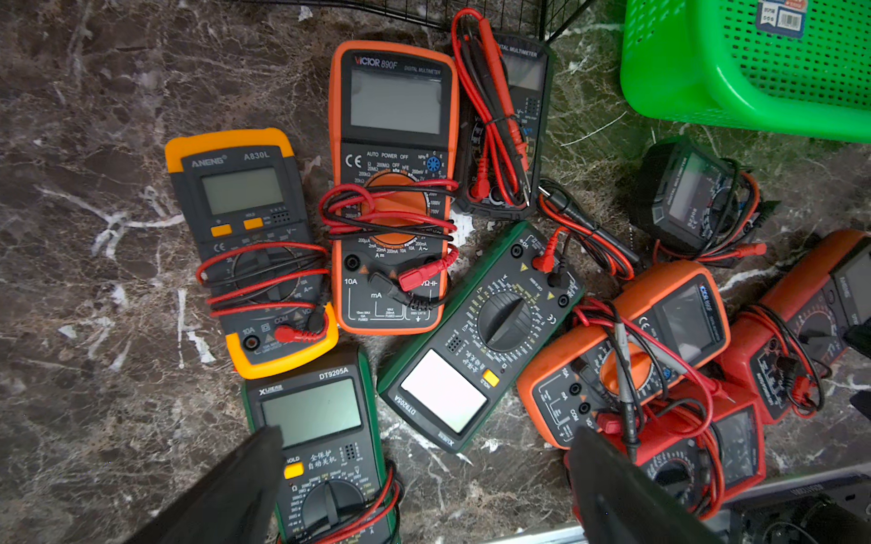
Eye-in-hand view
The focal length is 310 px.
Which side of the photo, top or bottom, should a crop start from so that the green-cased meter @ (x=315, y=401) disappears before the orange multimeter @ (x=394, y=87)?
bottom
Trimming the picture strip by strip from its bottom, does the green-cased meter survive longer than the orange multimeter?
no
